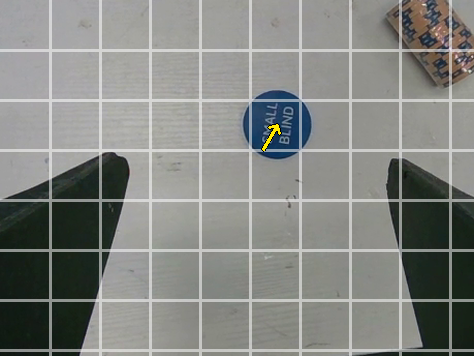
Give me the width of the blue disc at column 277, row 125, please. approximately 4.9cm
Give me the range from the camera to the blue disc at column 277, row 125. approximately 32.3cm
